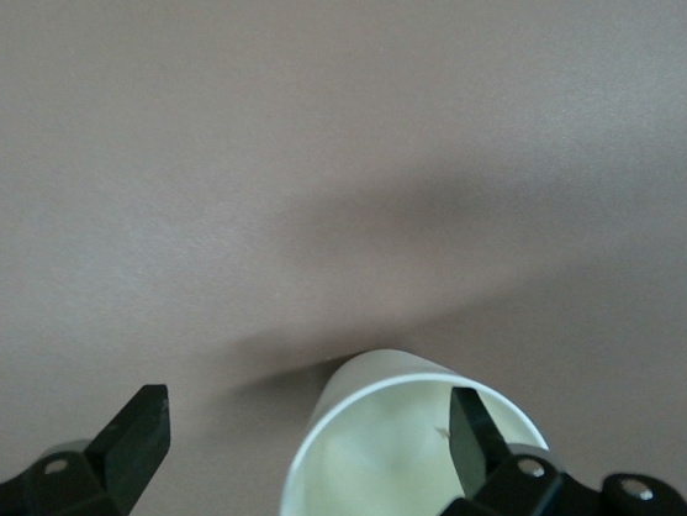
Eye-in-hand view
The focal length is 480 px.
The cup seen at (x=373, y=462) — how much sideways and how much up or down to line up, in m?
right by 0.025, then down by 0.042
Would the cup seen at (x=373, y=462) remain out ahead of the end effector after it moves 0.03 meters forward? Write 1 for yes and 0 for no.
1
